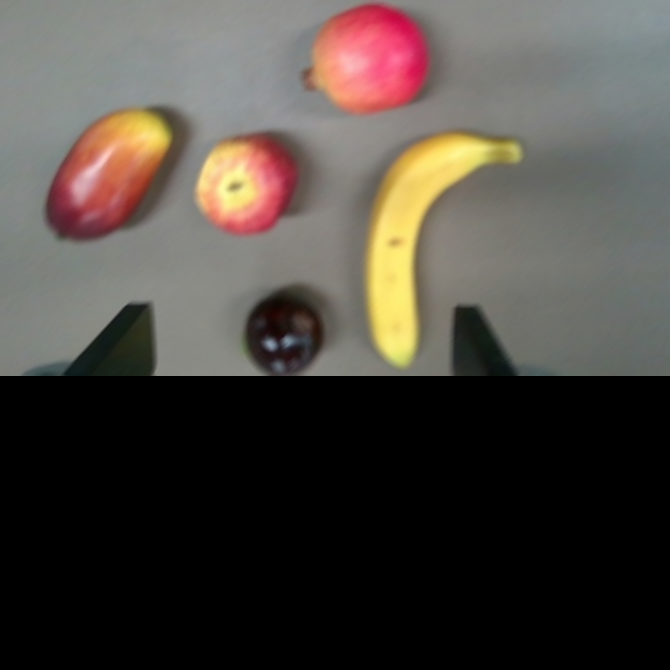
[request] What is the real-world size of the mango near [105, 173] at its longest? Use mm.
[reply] approximately 117 mm
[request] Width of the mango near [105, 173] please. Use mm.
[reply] approximately 62 mm
